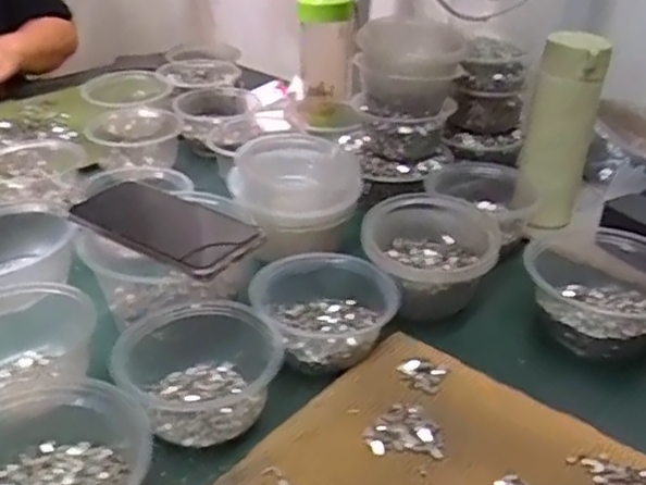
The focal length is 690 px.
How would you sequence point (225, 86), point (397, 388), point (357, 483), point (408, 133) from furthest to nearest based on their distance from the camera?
point (225, 86) > point (408, 133) > point (397, 388) > point (357, 483)

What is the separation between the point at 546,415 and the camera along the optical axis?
1.626 ft

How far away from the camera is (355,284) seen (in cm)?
58.1

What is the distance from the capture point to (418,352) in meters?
0.550

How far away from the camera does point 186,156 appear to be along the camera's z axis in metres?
0.874

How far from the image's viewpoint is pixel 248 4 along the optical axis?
1228mm

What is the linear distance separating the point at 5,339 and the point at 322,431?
0.325m

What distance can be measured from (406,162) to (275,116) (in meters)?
0.213

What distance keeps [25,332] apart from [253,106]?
1.467ft

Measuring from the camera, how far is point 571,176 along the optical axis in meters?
0.726

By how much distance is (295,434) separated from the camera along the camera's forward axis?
18.86 inches

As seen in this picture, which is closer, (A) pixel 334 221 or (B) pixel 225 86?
(A) pixel 334 221

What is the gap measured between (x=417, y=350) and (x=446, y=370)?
3.2 cm

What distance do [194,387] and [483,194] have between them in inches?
15.30

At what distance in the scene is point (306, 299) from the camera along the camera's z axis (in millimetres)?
603

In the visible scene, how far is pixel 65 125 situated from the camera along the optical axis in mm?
927

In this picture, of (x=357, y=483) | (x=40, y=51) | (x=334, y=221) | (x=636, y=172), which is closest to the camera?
(x=357, y=483)

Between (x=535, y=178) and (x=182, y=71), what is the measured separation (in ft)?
1.833

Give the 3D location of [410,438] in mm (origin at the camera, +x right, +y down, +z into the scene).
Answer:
(60, 135, 474)

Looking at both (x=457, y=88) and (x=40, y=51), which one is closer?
(x=457, y=88)

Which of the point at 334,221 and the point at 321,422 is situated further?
the point at 334,221

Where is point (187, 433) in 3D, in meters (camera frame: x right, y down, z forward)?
(-0.093, 0.132, 0.475)

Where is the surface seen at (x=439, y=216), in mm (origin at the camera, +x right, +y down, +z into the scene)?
(110, -24, 649)
